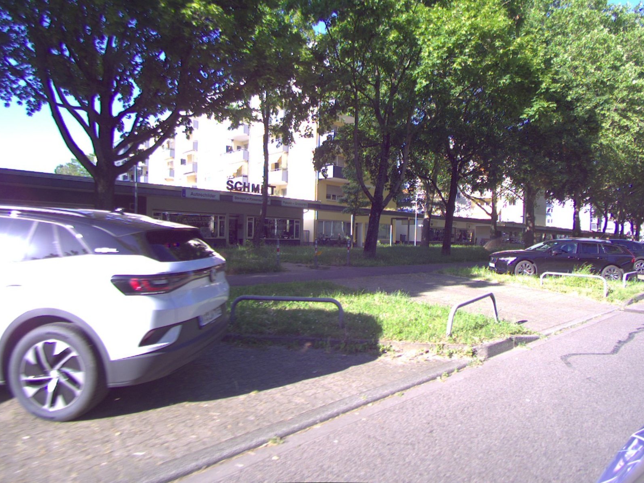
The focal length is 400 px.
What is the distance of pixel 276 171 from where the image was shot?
3877cm

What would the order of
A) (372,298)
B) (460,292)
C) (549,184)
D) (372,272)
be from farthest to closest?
(549,184)
(372,272)
(460,292)
(372,298)

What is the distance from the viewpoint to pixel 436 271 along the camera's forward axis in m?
13.6

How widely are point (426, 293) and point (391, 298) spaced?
139 cm

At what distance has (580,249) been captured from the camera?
13.7 m

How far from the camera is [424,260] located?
17.6m

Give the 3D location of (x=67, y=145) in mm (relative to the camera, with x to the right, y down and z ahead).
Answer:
(-6741, -2440, 10598)

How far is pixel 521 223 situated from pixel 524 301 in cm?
5558

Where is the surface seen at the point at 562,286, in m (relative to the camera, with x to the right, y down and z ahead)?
(6.59, 1.18, 10.93)

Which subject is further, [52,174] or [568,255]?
[52,174]

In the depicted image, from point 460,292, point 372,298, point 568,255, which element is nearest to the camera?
point 372,298

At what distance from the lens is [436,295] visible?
8.72 m

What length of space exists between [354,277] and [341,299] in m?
3.22

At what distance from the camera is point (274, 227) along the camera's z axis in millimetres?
34870

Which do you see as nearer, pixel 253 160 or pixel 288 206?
pixel 288 206

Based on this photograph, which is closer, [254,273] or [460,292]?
[460,292]

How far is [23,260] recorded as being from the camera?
3.16m

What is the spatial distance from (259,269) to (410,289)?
4452 mm

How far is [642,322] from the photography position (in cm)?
748

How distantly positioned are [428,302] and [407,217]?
3241 cm

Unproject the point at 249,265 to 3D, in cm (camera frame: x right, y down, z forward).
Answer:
(-211, 66, 1167)

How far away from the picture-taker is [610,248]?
1354 cm

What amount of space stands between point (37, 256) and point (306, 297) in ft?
17.0
